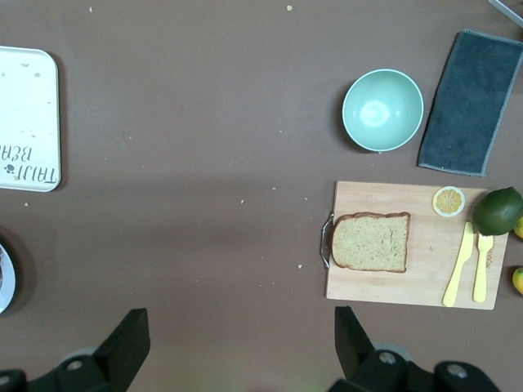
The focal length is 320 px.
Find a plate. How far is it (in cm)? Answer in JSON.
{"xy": [29, 131], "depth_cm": 60.8}
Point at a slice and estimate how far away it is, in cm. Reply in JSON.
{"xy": [369, 240], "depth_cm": 60.3}
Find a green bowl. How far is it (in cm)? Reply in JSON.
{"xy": [382, 112], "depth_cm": 56.1}
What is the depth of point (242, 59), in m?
0.569
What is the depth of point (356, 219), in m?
0.596
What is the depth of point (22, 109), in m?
0.602
